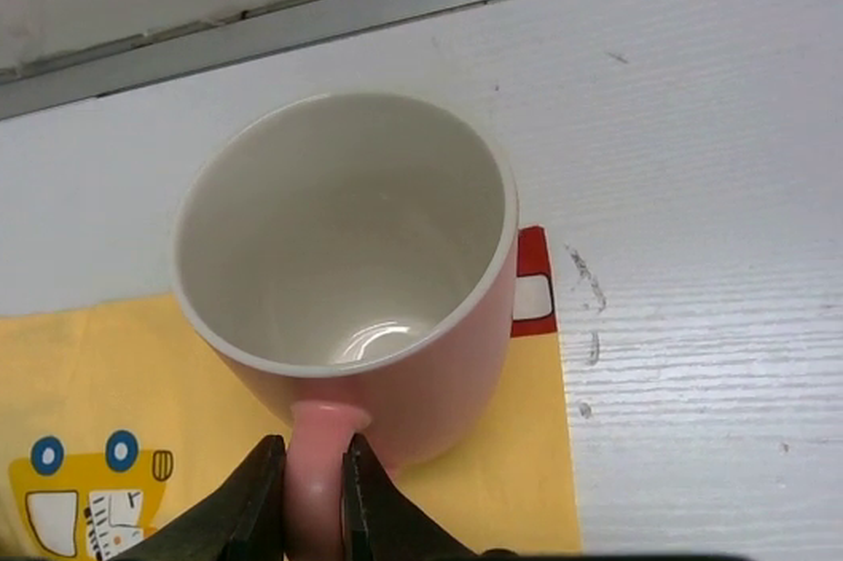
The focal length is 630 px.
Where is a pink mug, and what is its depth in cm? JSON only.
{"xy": [343, 249], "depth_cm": 19.4}
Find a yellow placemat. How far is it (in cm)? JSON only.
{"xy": [59, 435], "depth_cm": 28.7}
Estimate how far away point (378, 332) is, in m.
0.217
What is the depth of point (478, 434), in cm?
22.9
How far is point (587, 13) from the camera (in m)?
0.245
